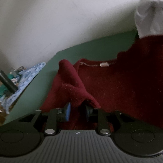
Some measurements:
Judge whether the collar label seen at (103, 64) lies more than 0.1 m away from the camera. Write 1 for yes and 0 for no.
1
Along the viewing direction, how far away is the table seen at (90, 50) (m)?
0.405 m.
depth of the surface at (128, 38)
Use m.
0.339 m.
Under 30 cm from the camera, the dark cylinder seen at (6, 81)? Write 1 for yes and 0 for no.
0
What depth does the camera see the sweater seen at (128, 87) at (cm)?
Around 17.3 cm.
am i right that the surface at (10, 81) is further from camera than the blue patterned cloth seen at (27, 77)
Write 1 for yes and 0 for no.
0
